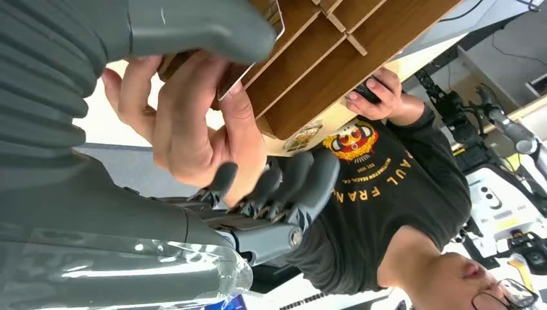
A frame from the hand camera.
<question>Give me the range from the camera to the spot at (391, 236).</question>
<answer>61.1 cm</answer>
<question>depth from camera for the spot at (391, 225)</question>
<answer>61.6 cm</answer>
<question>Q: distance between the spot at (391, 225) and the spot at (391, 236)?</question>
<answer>2.4 cm</answer>
